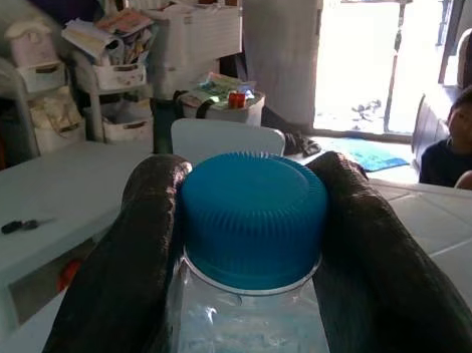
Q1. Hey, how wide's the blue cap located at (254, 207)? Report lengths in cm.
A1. 2.6

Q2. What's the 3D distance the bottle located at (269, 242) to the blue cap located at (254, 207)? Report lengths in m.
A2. 0.007

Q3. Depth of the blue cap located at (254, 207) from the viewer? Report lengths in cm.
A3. 7.3

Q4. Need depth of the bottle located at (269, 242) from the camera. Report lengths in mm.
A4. 71

